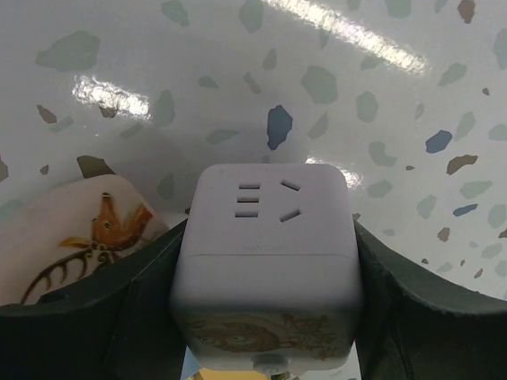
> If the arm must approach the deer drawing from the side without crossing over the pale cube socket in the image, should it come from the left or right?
left
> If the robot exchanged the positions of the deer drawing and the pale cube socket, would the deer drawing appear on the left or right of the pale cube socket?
right
